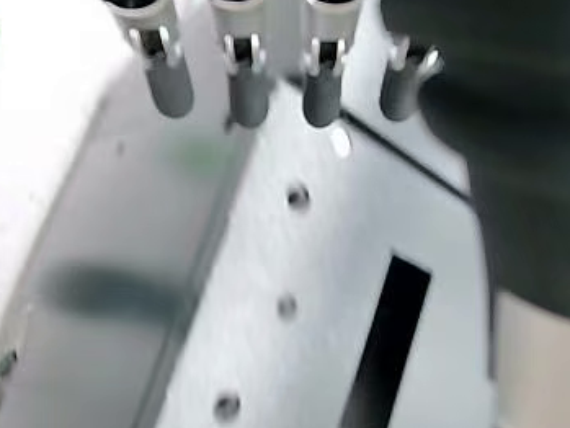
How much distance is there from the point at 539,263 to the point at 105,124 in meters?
0.527

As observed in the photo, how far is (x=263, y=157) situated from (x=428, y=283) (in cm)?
11.2

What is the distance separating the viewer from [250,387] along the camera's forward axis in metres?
0.198

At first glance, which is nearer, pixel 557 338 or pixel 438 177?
pixel 557 338

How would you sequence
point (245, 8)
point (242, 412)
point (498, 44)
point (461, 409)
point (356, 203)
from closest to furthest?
1. point (498, 44)
2. point (245, 8)
3. point (242, 412)
4. point (356, 203)
5. point (461, 409)

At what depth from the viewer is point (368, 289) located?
233 millimetres

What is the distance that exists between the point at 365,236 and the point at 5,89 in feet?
1.697

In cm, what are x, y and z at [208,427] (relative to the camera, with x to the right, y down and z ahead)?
(-2.9, 8.1, 18.8)

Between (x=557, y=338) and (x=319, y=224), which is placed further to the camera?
(x=319, y=224)

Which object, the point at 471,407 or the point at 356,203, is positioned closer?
the point at 356,203

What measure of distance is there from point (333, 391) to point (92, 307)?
0.524 ft

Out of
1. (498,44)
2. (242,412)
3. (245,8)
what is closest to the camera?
(498,44)

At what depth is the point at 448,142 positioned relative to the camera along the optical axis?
0.219ft

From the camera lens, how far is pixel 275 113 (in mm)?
208

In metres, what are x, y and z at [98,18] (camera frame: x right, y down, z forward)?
(-0.222, -0.230, 0.651)

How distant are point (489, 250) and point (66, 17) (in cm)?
66.8

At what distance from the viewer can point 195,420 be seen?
18.5 cm

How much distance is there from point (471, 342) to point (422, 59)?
0.194 metres

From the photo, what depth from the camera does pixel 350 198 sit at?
0.229m

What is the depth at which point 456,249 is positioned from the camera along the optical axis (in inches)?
10.59

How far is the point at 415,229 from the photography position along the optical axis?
0.252 metres

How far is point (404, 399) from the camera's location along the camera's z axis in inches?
9.67

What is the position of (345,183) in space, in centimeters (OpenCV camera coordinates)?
(2.7, -1.3, 22.7)
